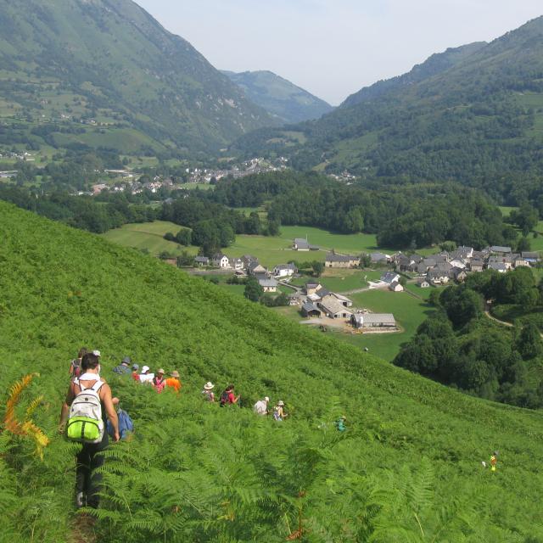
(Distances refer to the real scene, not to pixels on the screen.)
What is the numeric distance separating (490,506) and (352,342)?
167ft

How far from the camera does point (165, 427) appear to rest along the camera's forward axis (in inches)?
364

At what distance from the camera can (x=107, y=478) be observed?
6398mm

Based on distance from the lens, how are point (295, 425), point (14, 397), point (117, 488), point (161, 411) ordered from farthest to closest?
1. point (295, 425)
2. point (161, 411)
3. point (14, 397)
4. point (117, 488)

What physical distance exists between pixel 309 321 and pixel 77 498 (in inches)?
2544

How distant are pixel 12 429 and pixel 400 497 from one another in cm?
468

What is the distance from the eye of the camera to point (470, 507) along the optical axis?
20.3 ft

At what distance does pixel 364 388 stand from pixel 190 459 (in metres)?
16.7

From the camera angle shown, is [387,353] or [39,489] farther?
[387,353]

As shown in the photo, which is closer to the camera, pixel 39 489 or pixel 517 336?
pixel 39 489

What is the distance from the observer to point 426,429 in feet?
63.4

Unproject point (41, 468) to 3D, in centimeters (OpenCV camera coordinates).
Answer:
(-280, 241, 701)

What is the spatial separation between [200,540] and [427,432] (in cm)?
1545

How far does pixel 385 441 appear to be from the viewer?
1733 cm

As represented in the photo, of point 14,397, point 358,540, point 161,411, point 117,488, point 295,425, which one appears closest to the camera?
point 358,540

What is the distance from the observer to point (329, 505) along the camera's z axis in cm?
560

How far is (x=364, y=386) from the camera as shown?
23266 millimetres

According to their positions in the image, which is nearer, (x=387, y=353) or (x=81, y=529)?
(x=81, y=529)

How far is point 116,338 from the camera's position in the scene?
19734 mm

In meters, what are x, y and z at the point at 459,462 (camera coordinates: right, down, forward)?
(5.58, 5.68, 17.03)

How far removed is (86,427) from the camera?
7.08 metres

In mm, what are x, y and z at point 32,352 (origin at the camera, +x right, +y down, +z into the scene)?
(-6364, 2159, 15289)

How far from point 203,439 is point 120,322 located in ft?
43.0
